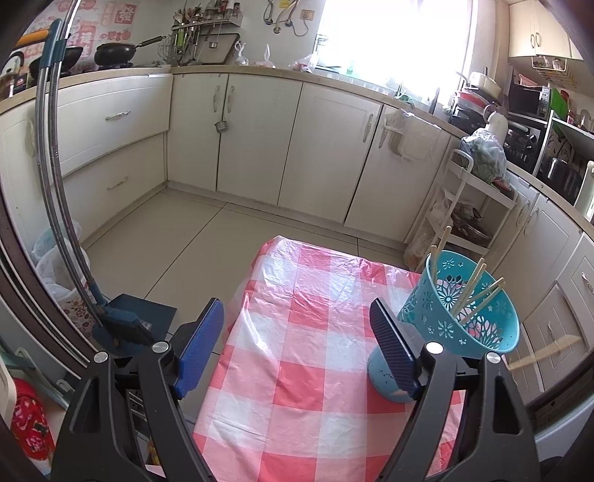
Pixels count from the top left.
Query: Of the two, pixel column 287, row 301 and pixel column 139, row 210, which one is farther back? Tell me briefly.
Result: Pixel column 139, row 210.
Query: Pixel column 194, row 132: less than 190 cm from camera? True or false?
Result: true
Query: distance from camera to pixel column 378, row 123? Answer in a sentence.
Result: It's 87.9 cm away.
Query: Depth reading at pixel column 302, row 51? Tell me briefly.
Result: Looks like 110.9 cm.
